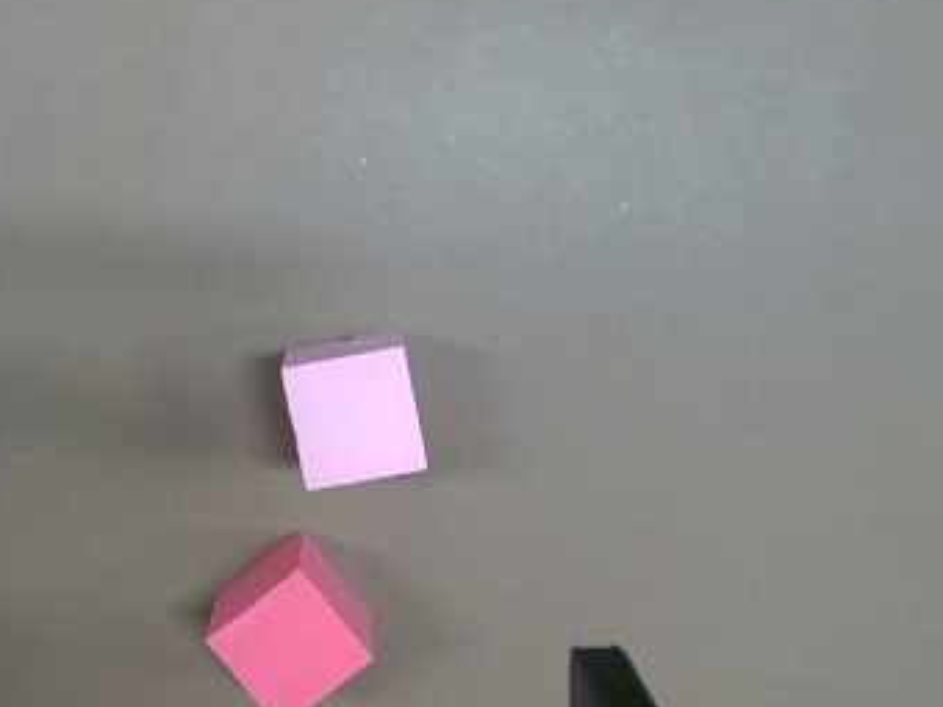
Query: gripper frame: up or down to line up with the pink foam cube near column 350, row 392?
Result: Down
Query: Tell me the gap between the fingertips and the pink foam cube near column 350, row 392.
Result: About 34.6 cm
